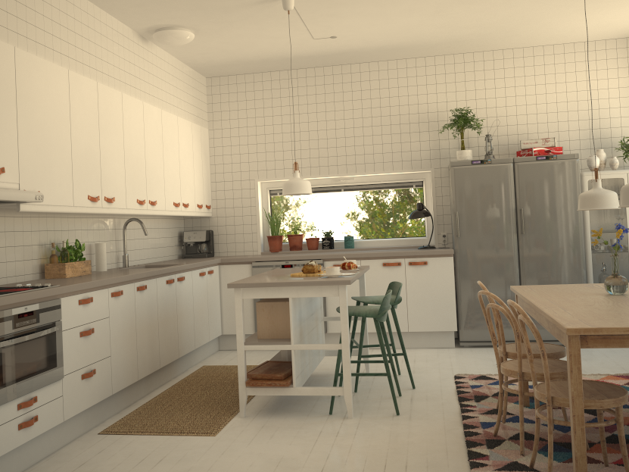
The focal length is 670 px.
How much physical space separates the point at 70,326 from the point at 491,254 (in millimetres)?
3950

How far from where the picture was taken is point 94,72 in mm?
4760

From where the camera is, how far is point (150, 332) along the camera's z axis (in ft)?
16.4

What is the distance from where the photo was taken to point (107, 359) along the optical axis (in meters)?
4.32

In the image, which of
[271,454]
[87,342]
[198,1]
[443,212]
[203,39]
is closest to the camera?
[271,454]

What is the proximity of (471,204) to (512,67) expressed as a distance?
1553 mm

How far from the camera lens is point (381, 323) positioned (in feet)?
15.2

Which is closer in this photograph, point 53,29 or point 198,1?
point 53,29

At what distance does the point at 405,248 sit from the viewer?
6.97 m

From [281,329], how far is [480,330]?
2635 millimetres

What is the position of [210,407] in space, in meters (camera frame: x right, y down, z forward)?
(-0.71, 1.17, 4.61)

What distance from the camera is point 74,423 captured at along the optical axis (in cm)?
399

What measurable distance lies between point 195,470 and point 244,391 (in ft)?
3.11

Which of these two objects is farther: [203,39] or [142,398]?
[203,39]

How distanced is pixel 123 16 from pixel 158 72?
35.3 inches

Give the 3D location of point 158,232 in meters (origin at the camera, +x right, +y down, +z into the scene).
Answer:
(-1.56, -0.03, 6.64)

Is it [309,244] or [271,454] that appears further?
[309,244]

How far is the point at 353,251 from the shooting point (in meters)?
7.06

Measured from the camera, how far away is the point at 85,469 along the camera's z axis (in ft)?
11.4

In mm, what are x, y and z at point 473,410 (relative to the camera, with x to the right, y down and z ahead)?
(985, 1079, 4256)

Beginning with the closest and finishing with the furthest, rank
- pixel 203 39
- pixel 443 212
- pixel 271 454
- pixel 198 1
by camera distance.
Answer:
pixel 271 454 → pixel 198 1 → pixel 203 39 → pixel 443 212

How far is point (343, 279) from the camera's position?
165 inches

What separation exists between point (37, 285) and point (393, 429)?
7.25 feet
